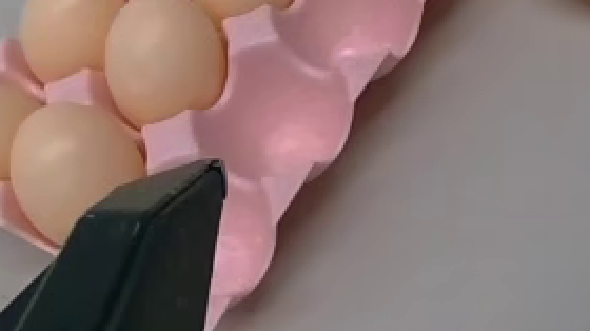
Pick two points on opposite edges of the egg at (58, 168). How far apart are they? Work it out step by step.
Physical size ≈ 3.6 cm
Opposite edges: (19, 202), (116, 121)
Apparent size = sqrt((116 - 19)^2 + (202 - 121)^2) = 126 px
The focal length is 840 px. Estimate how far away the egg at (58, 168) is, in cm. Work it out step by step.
Depth = focal length * physical size / apparent size = 840 * 3.6 / 126 = 24.0 cm
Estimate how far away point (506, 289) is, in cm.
23.7
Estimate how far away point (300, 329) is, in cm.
24.2
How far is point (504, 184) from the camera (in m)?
0.259
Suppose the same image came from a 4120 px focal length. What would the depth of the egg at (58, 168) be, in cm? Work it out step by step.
Depth = focal length * physical size / apparent size = 4120 * 3.6 / 126 = 117.7 cm
